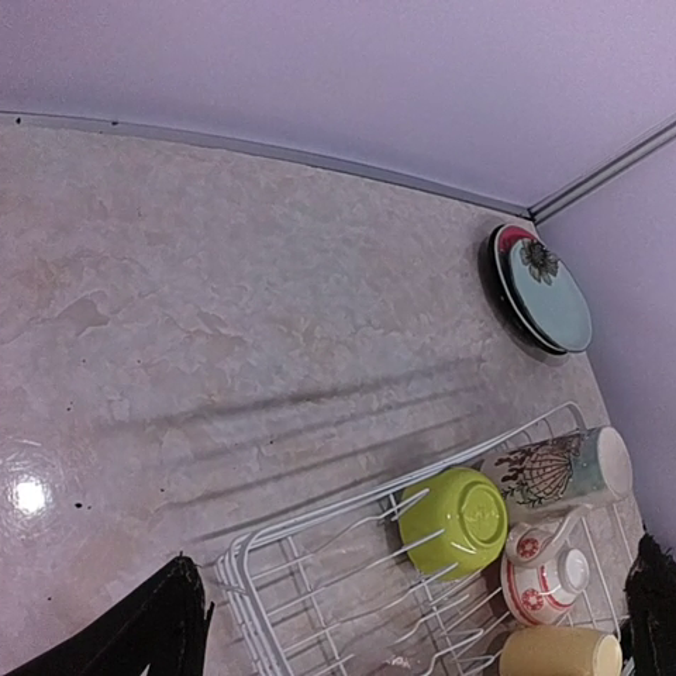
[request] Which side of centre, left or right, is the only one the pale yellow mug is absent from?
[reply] Left.
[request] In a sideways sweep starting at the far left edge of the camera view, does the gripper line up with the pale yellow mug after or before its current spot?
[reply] After.
